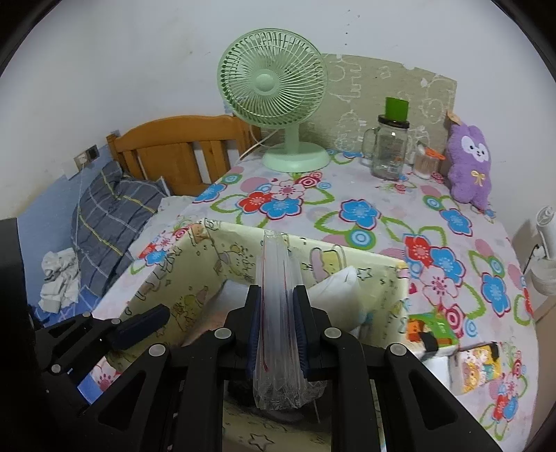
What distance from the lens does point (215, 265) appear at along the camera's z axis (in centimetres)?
22.9

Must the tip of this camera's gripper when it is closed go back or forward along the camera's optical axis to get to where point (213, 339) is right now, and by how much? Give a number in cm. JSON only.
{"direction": "back", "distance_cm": 5.6}

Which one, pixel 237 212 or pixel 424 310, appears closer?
pixel 424 310

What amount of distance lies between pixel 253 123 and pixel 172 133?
1.643 ft

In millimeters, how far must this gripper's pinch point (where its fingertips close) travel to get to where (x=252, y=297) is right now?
27

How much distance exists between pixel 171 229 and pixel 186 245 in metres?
0.20

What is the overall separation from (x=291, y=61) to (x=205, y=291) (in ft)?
1.25

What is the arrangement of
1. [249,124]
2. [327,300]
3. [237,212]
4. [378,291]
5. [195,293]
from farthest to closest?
[249,124] > [237,212] > [195,293] > [378,291] > [327,300]

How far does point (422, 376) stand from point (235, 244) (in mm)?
185

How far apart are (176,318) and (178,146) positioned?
776 mm

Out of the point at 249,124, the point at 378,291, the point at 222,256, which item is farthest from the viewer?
the point at 249,124

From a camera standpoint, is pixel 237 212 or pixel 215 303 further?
pixel 237 212

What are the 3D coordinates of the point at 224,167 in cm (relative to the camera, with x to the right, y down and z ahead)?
(-18.8, -25.7, 73.7)

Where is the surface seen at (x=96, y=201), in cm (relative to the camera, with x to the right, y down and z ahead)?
(-87.9, -17.9, 76.4)

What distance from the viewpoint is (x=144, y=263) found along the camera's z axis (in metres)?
0.30

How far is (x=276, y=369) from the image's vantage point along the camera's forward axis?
11.0 centimetres

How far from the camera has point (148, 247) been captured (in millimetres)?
332

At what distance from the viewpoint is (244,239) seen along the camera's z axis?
0.20 m

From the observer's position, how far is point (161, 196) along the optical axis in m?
0.82

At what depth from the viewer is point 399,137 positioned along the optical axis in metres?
0.36

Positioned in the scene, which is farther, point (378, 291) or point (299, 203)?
point (299, 203)

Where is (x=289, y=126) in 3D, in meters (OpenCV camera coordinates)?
(0.027, -0.232, 0.403)

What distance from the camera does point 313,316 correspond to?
0.299 feet

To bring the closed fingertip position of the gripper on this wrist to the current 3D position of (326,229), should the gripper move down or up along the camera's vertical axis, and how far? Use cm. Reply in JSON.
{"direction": "up", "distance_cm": 5.0}

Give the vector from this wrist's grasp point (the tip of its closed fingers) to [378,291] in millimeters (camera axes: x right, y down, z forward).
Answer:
(88, 10, 39)

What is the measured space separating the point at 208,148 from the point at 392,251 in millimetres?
686

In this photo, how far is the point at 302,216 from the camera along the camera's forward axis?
35.6 centimetres
